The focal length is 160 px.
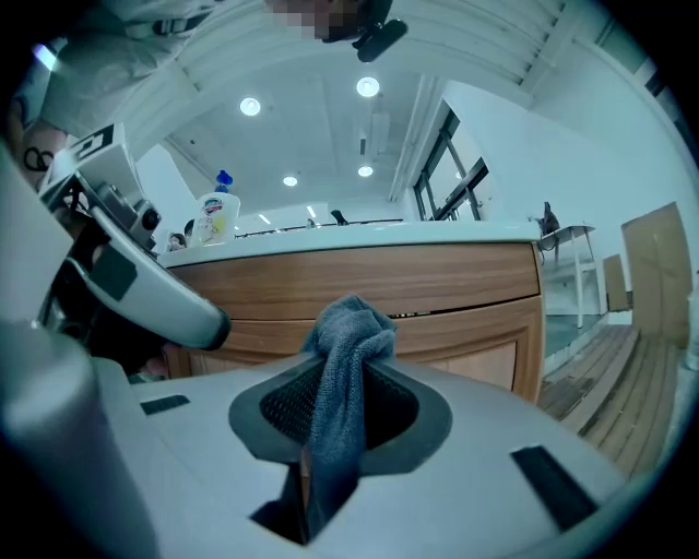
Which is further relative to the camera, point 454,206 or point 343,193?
point 343,193

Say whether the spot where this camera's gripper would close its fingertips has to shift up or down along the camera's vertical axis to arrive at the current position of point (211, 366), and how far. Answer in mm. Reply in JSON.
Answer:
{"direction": "down", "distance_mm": 64}

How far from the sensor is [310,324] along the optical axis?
0.155 meters

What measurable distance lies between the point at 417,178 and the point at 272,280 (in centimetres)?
674.7

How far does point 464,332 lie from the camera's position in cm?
14.5

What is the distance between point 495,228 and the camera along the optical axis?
6.07 inches

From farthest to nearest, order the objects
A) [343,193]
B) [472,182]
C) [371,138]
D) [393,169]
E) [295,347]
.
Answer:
[343,193] → [393,169] → [371,138] → [472,182] → [295,347]

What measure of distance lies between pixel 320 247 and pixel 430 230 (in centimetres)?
11.7

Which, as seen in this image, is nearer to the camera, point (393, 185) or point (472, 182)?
point (472, 182)

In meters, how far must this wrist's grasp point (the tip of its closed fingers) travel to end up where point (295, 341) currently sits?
0.067

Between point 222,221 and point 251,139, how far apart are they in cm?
624.4

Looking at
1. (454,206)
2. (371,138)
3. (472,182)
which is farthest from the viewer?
(371,138)

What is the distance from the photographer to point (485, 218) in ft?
8.654

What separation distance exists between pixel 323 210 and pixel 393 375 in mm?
7355

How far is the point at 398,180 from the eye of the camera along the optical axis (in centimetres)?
568.7

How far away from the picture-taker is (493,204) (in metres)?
2.353

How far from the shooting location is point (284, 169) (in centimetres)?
538.9

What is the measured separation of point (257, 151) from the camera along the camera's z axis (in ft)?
14.447

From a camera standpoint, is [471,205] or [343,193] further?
[343,193]

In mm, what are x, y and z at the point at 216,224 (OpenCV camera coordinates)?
(-253, -98, 261)

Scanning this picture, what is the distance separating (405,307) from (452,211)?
4.707m

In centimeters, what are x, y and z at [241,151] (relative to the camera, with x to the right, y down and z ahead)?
(-362.2, -422.8, 425.0)

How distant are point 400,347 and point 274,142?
6436mm

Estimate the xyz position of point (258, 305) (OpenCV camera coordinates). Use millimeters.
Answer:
(-96, 32, 162)

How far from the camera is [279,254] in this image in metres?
0.169

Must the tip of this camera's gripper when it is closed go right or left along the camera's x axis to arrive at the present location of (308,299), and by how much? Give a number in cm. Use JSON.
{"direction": "left", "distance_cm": 3.2}

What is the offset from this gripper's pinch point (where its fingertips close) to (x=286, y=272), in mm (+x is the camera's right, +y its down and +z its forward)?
(-57, -56, 59)
